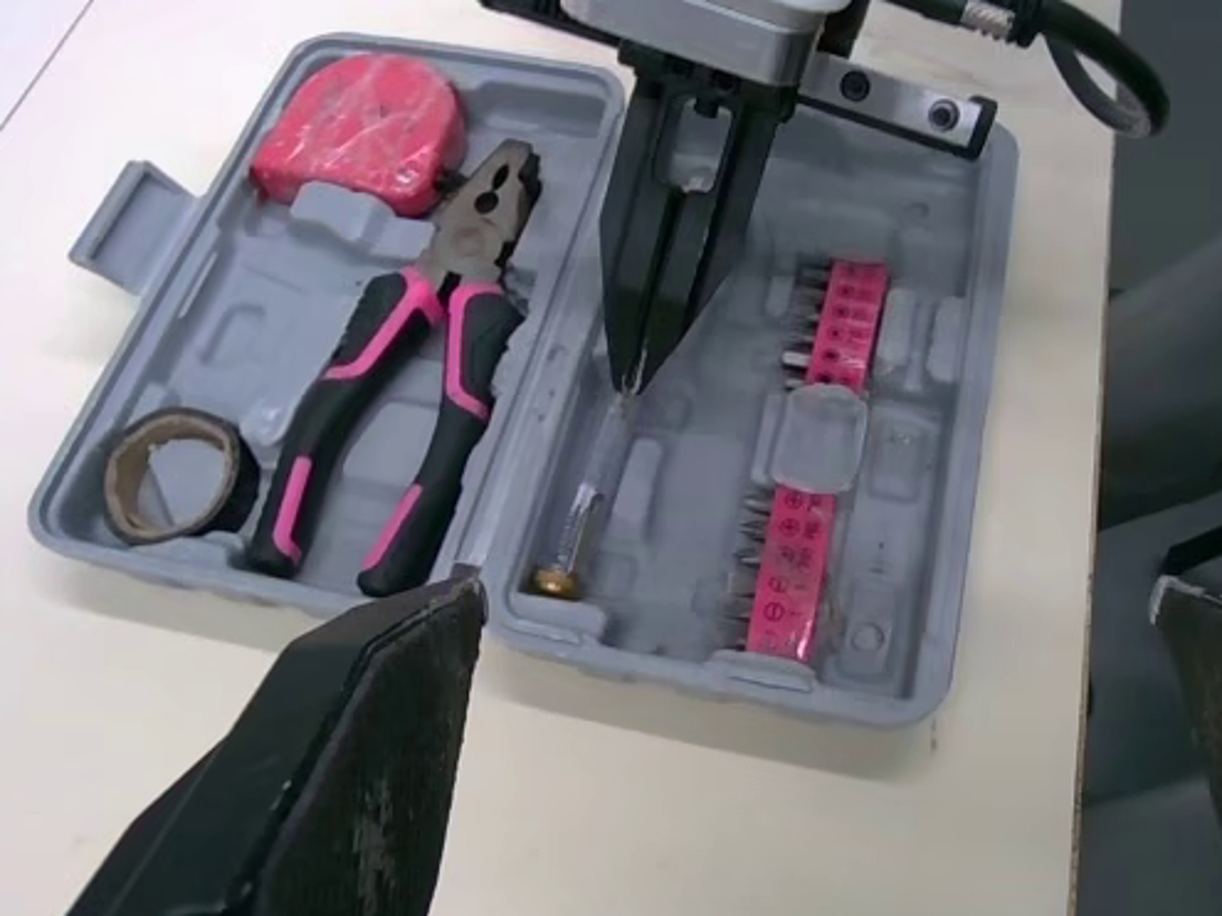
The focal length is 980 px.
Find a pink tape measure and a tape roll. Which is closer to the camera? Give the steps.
Pink tape measure: pixel (359, 129), depth ≈ 31.1 cm
Tape roll: pixel (171, 472), depth ≈ 27.1 cm
Comparison: 27.1 < 31.1
Closer to the camera: tape roll
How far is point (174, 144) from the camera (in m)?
0.336
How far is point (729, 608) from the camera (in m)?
0.251
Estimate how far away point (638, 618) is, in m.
0.252
